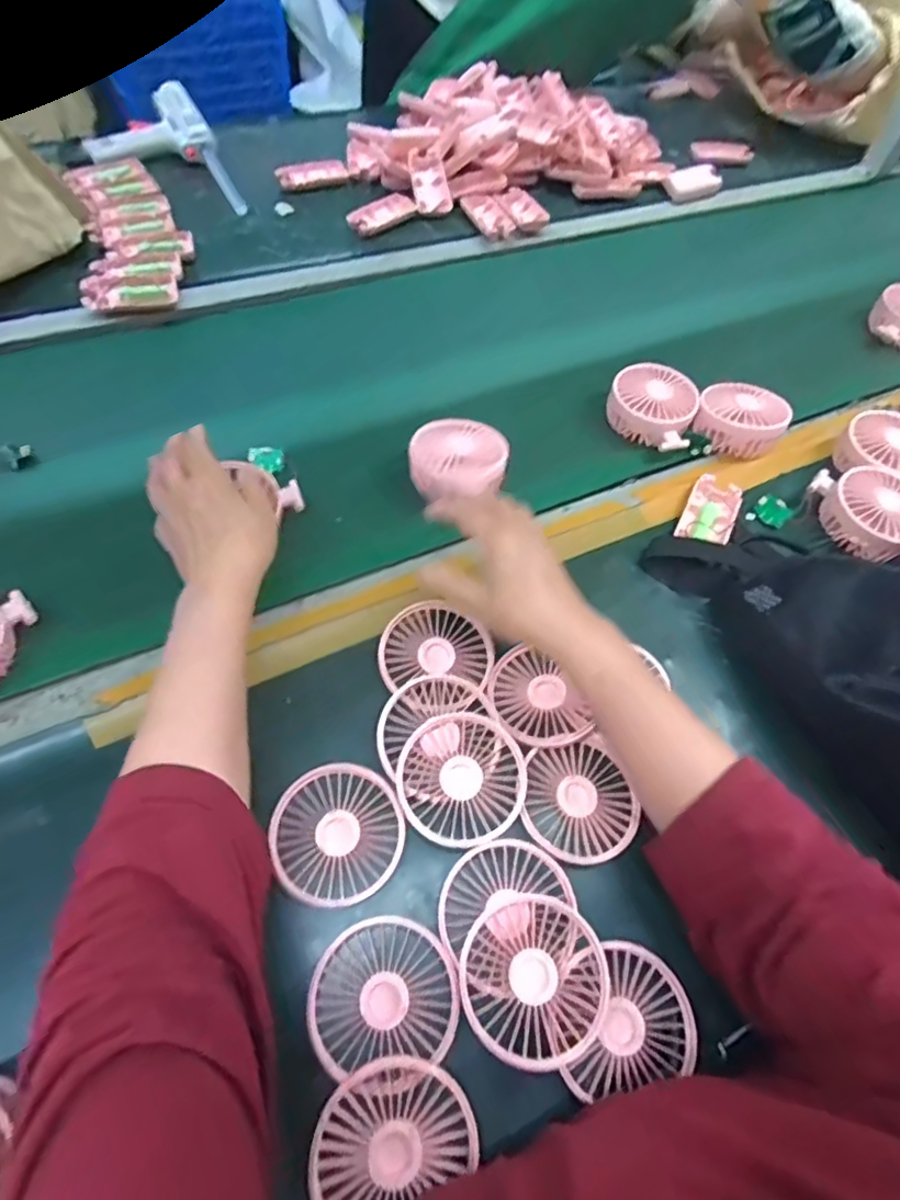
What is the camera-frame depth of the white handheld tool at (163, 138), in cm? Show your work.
Opposite edges: (154, 91), (245, 214)
Actual size across the view ≈ 20.5 cm
Size in pixels = √((245 - 154)² + (214 - 91)²) = 153 px
Focal length ≈ 620 px
Distance = focal length · actual size / size in pixels = 620 · 20.5 / 153 = 83.1 cm
